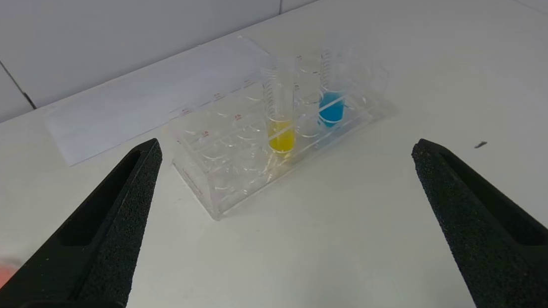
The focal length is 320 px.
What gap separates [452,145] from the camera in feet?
1.321

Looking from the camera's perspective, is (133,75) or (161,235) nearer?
(161,235)

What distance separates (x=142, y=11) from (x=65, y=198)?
0.806 feet

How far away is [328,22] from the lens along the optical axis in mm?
549

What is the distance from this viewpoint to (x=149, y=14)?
0.409 m

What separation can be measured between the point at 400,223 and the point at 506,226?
264 mm

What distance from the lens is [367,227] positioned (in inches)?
12.86

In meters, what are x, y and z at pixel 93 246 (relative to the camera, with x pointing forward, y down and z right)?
(0.071, 0.021, -0.041)

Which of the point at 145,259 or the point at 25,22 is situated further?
the point at 25,22

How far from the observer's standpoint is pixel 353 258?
307mm

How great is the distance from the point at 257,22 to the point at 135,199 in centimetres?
50.3

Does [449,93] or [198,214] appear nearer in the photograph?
[198,214]

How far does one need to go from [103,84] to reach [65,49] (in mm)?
62

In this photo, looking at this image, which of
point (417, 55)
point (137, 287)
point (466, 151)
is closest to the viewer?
point (137, 287)

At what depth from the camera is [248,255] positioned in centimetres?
29.9

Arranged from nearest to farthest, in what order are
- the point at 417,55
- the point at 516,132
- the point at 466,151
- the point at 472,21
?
the point at 466,151, the point at 516,132, the point at 417,55, the point at 472,21

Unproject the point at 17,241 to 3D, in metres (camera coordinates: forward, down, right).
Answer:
(0.288, 0.082, -0.242)

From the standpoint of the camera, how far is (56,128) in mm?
362

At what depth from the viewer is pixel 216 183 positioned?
12.62 inches

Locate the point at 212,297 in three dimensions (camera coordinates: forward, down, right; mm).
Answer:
(274, 125, -54)

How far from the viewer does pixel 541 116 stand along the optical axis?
0.449 meters

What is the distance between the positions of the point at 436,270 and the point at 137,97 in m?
0.389

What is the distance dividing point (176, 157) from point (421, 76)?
0.368 m
